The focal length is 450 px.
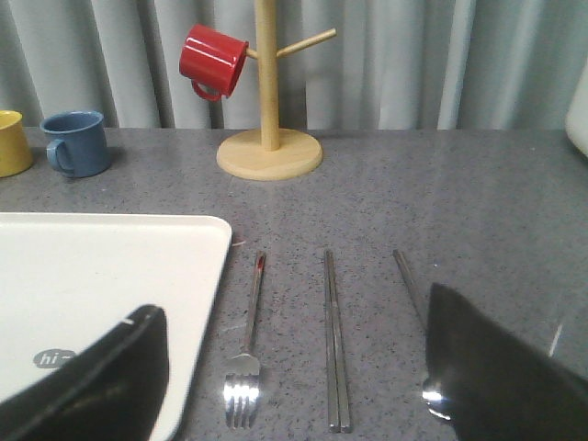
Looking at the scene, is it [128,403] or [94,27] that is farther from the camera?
[94,27]

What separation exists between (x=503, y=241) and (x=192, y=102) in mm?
503

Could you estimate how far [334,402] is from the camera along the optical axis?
0.31 m

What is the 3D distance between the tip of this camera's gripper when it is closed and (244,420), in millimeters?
220

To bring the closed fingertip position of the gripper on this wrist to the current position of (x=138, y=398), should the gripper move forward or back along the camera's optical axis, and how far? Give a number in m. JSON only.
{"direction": "back", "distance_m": 0.019}

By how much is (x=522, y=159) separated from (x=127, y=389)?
637 mm

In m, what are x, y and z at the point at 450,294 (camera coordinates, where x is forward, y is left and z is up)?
(0.114, -0.040, -0.021)

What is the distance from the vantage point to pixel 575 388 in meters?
0.07

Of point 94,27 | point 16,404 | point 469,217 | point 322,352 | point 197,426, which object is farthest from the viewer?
point 94,27

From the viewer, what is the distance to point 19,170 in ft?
2.02

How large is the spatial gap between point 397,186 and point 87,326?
1.232 feet

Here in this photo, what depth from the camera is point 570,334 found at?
36.1cm

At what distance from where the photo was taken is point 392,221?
19.61 inches

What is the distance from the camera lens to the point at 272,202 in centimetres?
53.5

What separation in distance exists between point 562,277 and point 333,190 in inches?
10.08

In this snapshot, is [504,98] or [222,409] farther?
[504,98]

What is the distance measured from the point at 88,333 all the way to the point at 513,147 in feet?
1.92

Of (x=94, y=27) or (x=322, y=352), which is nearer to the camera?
(x=322, y=352)

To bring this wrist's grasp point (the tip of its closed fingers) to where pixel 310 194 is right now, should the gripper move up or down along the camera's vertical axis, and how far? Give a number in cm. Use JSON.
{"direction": "up", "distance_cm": 5.1}

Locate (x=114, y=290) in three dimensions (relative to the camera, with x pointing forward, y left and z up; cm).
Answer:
(41.0, 15.9, -7.3)

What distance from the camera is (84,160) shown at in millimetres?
587

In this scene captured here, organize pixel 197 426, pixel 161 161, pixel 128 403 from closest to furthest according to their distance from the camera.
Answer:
pixel 128 403 < pixel 197 426 < pixel 161 161

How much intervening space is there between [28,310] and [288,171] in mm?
324

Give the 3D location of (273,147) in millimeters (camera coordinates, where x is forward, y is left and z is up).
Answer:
(631, 25, 87)

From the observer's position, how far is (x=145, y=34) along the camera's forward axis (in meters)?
0.69

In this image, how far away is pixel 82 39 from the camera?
2.267 feet

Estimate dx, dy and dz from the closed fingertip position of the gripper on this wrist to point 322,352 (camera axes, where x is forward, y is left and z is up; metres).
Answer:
(0.235, -0.021, -0.078)
